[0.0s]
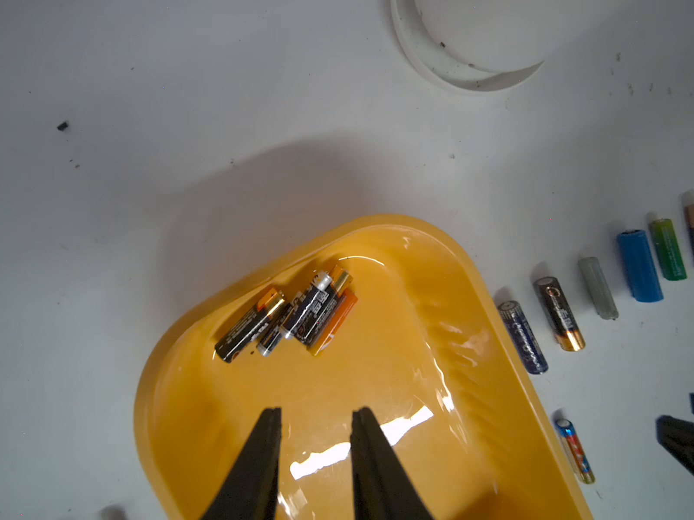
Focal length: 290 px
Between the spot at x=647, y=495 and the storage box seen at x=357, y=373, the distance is 9.5 inches.
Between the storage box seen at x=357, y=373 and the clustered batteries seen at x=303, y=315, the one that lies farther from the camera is the storage box.
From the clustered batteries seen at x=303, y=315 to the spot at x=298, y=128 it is 4.4 inches.
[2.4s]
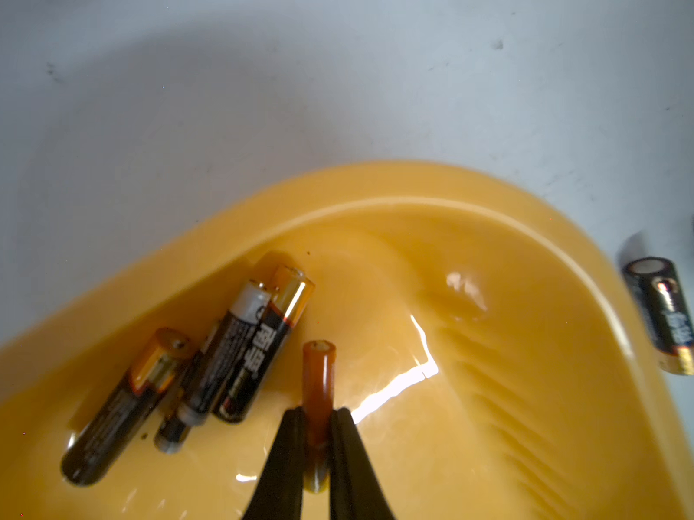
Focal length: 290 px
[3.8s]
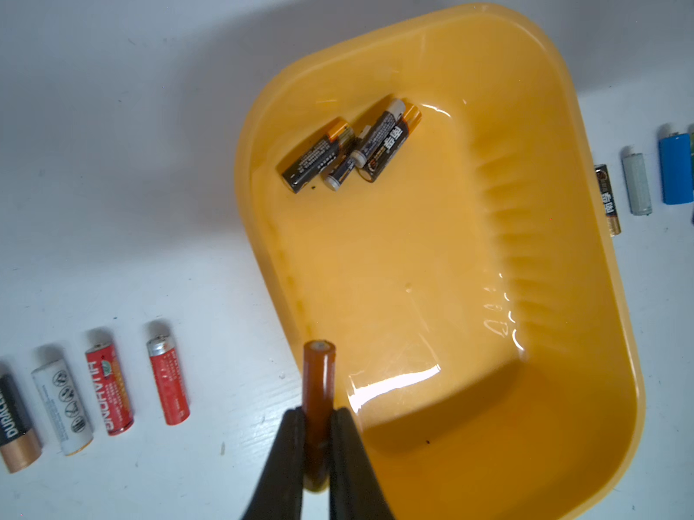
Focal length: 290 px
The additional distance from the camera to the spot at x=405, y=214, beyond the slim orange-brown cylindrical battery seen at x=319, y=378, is 4.4 inches.
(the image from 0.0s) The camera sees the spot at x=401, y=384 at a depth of 7.9 inches.
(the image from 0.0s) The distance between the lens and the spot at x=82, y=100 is 6.3 inches.
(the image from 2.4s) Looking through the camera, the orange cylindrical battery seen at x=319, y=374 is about 3.5 inches away.
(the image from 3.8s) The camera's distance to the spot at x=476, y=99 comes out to 7.1 inches.
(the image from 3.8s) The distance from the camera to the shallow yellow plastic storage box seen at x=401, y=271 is 7.8 inches.
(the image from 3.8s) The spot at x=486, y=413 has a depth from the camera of 8.7 inches.
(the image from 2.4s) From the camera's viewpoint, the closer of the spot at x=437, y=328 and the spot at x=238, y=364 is the spot at x=238, y=364.
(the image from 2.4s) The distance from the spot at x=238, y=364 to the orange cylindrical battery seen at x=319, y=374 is 1.0 inches.
